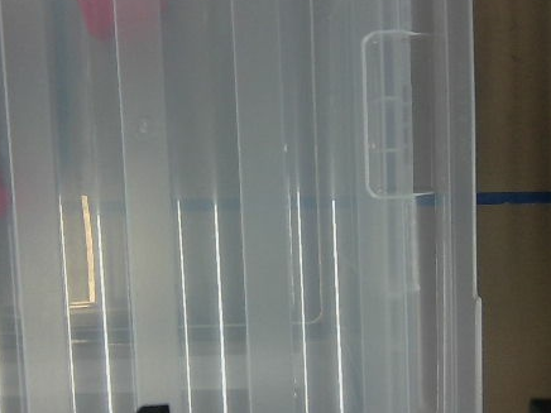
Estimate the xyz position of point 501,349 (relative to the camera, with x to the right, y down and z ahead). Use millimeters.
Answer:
(192, 122, 493)

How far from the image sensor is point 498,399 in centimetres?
49.8

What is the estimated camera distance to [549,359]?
49.2 cm

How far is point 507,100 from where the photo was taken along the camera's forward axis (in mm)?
474

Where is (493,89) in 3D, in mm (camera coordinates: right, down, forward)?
(178, -96, 473)

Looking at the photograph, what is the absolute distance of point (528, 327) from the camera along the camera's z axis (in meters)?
0.49

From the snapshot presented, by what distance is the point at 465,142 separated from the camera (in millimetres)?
298

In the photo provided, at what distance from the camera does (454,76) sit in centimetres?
29.7

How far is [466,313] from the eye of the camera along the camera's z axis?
1.012ft

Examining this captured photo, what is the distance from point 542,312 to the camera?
0.49 metres

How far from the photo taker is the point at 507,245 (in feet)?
1.59
